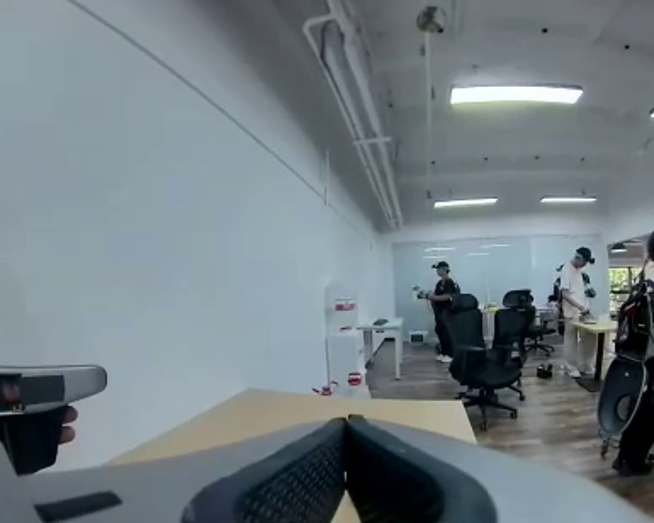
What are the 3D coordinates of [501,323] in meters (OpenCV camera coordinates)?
(1.612, 0.550, 2.001)

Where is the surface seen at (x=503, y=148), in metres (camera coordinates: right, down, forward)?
(2.829, -1.927, 3.502)

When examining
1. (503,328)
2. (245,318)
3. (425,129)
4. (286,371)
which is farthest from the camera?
(425,129)

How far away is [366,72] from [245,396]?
218.6 cm

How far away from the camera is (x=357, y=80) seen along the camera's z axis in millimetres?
1633

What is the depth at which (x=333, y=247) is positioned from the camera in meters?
2.55

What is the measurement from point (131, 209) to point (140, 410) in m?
0.63

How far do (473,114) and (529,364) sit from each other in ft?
11.62

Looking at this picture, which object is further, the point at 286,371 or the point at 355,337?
the point at 355,337

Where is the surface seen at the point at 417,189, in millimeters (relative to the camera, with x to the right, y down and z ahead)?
(1730, -1436, 4761)

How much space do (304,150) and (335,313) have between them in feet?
4.56

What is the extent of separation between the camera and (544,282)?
12.919 feet

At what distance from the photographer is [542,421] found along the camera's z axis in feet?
4.72

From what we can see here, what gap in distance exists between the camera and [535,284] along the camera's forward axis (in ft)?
13.07

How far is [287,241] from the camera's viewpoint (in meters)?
1.68

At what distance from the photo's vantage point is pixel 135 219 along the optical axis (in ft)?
2.39

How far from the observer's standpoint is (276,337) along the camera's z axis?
1452 millimetres

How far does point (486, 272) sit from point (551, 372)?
2.38 meters

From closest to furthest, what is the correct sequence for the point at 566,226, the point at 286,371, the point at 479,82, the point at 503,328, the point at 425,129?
the point at 286,371 < the point at 503,328 < the point at 479,82 < the point at 425,129 < the point at 566,226

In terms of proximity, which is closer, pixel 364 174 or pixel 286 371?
pixel 286 371

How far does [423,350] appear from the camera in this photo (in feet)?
13.61

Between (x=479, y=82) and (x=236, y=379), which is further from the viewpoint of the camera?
(x=479, y=82)

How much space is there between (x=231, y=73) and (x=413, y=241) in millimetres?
4233
